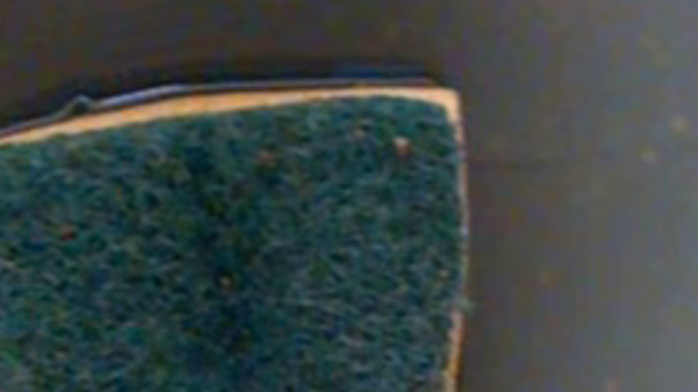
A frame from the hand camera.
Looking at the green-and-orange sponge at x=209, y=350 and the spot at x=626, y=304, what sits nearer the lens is the green-and-orange sponge at x=209, y=350.
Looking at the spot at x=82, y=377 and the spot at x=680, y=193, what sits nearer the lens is the spot at x=82, y=377.
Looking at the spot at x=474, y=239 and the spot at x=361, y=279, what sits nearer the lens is the spot at x=361, y=279.
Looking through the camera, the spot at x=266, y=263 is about 8.2 centimeters away.
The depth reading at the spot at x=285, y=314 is 8.2 centimeters.
